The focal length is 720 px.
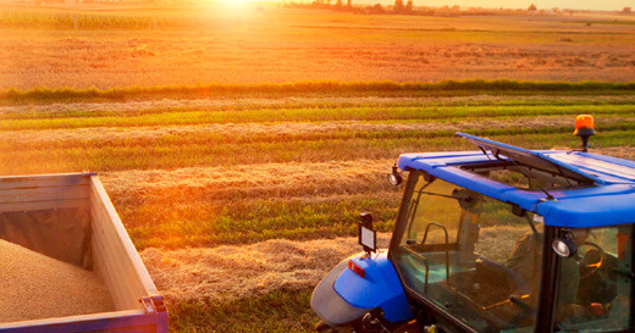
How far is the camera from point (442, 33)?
8164cm

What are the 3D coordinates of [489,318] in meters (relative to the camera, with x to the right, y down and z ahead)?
(0.90, 0.83, 4.10)

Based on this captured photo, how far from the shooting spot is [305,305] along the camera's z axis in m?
7.30

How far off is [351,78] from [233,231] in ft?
65.8

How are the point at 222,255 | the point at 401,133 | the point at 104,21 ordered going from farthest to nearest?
the point at 104,21, the point at 401,133, the point at 222,255

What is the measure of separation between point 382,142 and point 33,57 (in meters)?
22.7

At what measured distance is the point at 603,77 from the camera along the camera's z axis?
119 ft

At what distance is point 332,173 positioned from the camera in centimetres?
1262

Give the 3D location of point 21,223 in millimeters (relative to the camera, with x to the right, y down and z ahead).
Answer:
(-2313, 447, 5363)

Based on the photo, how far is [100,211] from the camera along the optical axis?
5003 mm

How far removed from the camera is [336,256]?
865cm

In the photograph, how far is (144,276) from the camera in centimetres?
345

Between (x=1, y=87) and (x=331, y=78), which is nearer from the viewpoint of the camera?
(x=1, y=87)

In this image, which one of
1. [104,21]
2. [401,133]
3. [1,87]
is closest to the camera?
[401,133]

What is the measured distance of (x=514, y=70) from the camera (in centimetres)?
3912

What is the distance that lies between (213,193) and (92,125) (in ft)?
21.4

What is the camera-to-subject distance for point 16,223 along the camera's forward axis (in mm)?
5345

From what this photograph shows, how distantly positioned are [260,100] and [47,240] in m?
16.5

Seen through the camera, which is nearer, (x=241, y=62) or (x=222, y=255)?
(x=222, y=255)

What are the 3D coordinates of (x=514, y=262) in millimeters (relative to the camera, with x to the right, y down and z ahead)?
(1068, 542, 4265)

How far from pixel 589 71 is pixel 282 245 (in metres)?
34.6

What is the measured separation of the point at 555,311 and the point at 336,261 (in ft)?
15.9

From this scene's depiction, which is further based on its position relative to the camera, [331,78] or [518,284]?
[331,78]
